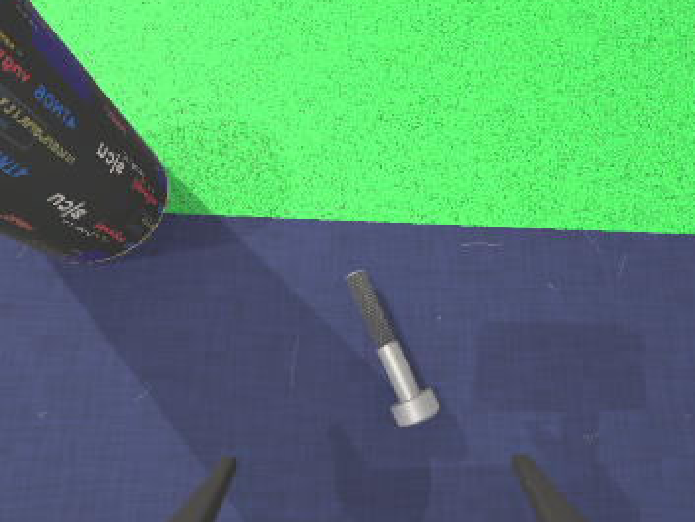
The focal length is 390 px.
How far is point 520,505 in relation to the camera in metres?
0.153

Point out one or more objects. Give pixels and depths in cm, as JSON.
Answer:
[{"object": "bolt", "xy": [392, 357], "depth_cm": 15.9}]

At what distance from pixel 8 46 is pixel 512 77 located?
0.221 metres

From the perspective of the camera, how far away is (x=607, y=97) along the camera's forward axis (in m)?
0.222

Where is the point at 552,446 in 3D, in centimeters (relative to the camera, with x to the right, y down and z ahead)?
(9.2, 8.3, 16.1)

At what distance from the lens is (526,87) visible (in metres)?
0.223

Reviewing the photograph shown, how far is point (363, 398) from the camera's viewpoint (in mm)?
168

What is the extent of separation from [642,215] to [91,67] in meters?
0.302

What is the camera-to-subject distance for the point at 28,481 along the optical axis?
15.9cm

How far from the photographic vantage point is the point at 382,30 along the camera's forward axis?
234 mm

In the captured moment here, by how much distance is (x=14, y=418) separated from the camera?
0.166 m

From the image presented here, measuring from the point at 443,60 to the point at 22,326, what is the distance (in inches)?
9.74

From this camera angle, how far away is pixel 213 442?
163 mm

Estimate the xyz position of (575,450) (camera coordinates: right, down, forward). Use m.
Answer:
(0.102, 0.085, 0.160)
